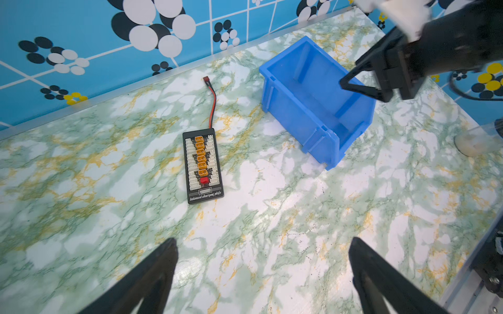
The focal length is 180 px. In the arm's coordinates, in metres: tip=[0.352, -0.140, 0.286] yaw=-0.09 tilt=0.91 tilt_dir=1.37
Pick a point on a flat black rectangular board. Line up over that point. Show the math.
Flat black rectangular board: at (203, 165)
Where the gripper would land: (239, 238)
Error right in the picture ≈ -0.079 m
Error up in the picture ≈ 0.127 m
Picture right, in the arm's axes = (cos(yaw), sin(yaw)) = (cos(-0.09), sin(-0.09)) = (0.996, -0.090)
Picture up, in the arm's axes = (-sin(yaw), cos(yaw)) = (0.090, 0.996)
Move = error right * picture right + error up * picture up = -0.079 * (0.996, -0.090) + 0.127 * (0.090, 0.996) = (-0.067, 0.134) m
New position = tip + move = (0.352, -0.140) + (-0.067, 0.134) = (0.285, -0.006) m
Length of the move = sqrt((-0.067)^2 + 0.134^2) = 0.150 m
Already lined up (within 0.02 m)? 0.150 >= 0.02, so no
